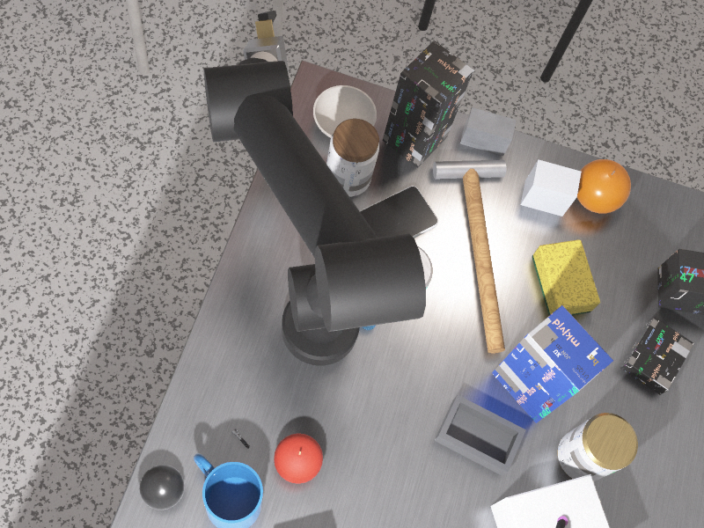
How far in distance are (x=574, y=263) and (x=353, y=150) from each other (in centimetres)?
36.8

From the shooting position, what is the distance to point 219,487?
3.933 ft

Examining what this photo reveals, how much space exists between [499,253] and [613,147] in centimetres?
129.6

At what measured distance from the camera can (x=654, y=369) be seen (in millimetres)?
1301

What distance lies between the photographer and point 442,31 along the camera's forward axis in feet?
8.590

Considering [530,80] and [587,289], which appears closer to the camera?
[587,289]

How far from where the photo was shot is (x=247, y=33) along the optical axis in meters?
2.545

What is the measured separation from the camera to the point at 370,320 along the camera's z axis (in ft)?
2.801

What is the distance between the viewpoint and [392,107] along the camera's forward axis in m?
1.339

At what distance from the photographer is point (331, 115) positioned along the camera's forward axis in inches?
56.45

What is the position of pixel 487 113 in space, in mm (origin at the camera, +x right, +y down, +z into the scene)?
(210, -234, 1410)

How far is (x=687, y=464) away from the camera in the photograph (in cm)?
128.3

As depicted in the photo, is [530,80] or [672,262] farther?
[530,80]

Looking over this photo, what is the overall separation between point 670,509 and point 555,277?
35.7cm

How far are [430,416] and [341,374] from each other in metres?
0.139

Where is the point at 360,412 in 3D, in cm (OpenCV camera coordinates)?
(1.2, 20.6, 126.1)

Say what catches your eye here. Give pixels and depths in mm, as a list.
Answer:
- can (597, 447): 1165 mm
- hammer (479, 237): 1357 mm
